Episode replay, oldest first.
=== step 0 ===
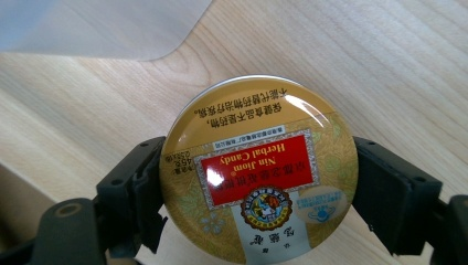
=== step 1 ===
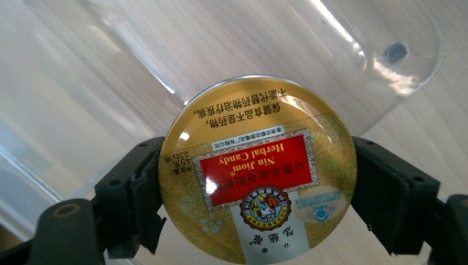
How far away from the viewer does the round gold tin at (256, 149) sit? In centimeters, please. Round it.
That's 8 cm.
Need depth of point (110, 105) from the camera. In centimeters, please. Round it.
Somewhere near 16 cm.
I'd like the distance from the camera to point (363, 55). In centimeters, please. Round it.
It's roughly 15 cm from the lens.
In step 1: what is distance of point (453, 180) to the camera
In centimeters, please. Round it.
17 cm.
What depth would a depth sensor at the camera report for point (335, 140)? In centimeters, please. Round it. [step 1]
I'd estimate 8 cm.
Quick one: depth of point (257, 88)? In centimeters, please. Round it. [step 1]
Estimated at 7 cm.
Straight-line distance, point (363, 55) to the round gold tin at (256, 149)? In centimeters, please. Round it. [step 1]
They're about 12 cm apart.
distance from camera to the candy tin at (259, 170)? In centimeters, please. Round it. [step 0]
I'd say 8 cm.
